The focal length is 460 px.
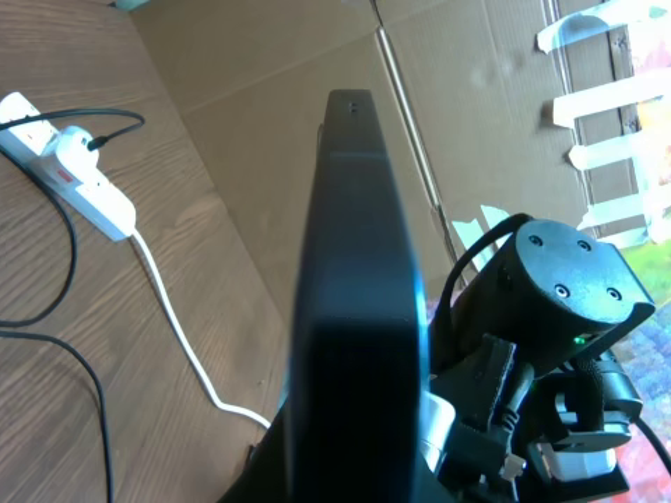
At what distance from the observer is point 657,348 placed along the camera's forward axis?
1.138 m

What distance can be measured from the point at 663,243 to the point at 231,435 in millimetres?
1002

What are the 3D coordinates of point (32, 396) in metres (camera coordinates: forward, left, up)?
(0.403, 0.278, -0.133)

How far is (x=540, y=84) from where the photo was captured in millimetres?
904

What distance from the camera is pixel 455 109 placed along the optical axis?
36.47 inches

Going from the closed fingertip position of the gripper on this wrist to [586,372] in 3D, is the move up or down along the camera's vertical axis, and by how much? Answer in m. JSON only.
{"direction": "down", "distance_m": 0.034}

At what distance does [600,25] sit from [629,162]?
11.21 inches

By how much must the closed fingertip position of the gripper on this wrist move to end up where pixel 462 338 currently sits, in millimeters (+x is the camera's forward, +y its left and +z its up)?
(130, -66, -9)

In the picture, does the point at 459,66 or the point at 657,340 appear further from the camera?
the point at 657,340

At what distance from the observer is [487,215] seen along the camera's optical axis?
1.018 meters

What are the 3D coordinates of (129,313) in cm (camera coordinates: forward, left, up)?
(57.2, 26.5, -8.0)

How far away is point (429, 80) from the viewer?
0.905 m

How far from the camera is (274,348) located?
100.6cm

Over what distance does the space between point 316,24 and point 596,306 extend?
32.74 inches

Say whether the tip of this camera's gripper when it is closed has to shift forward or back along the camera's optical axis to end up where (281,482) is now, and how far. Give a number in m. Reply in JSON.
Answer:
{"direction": "back", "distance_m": 0.036}

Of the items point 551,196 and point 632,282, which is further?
point 551,196

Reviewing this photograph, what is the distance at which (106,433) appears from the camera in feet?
1.537

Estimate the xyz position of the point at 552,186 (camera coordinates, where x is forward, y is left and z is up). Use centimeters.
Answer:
(98.8, -46.5, 14.0)

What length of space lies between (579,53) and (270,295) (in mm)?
818

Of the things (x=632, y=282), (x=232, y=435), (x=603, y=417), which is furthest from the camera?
(x=232, y=435)

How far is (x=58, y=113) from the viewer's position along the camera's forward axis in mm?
553

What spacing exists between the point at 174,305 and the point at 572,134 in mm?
839

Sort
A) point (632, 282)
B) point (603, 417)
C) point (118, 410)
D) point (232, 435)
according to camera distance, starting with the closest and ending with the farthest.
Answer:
point (632, 282), point (603, 417), point (118, 410), point (232, 435)

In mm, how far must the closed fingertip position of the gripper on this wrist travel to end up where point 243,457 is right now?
711

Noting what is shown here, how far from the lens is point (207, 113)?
3.092ft

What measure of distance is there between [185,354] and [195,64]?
1.921ft

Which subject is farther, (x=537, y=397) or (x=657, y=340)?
(x=657, y=340)
